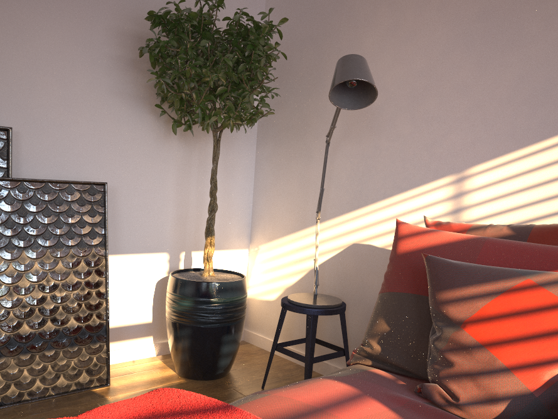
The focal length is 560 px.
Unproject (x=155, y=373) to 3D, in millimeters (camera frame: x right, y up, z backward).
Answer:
(-666, -887, -2998)

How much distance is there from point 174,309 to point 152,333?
46cm

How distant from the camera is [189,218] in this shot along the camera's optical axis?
336 cm

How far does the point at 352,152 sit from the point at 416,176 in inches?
17.4

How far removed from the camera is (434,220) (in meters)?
2.44

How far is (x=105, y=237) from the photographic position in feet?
9.24

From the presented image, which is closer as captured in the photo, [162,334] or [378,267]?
[378,267]

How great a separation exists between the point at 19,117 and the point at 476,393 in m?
2.35

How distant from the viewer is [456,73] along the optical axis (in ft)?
8.34

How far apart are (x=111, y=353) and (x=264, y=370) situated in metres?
0.86

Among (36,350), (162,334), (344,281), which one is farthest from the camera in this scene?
(162,334)

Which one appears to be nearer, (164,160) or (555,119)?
(555,119)

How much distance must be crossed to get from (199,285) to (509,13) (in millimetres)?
1903

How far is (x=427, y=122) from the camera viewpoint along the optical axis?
265cm

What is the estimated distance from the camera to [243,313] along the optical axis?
298 centimetres

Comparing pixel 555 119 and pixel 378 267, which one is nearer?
pixel 555 119

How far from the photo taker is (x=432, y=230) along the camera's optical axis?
2032 millimetres

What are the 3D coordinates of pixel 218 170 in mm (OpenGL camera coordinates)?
(-372, 240, -3464)

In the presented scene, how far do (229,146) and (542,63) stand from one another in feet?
6.15

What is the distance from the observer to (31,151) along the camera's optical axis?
274 centimetres

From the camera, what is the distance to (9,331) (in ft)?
8.23

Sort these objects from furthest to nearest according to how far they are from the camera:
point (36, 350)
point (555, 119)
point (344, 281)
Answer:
1. point (344, 281)
2. point (36, 350)
3. point (555, 119)

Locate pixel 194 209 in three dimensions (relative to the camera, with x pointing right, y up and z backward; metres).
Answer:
(-0.51, 0.00, -3.38)
